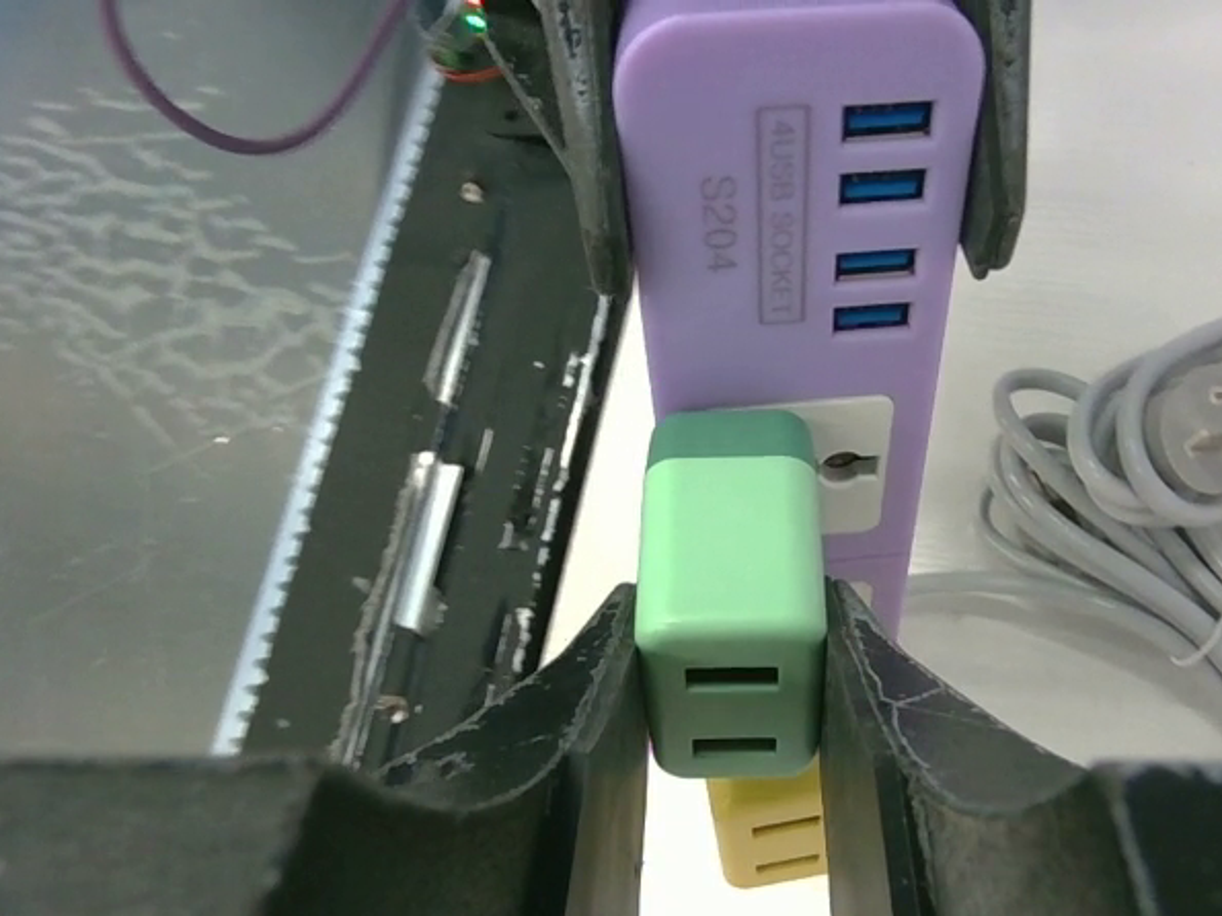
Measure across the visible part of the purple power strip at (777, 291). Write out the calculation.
Actual span ≈ 4.8 cm
Edges: (637, 270), (945, 317)
Apparent span = √((945 − 637)² + (317 − 270)²) = 312 px
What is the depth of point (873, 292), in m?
0.134
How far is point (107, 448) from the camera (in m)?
0.421
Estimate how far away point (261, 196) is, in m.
0.443
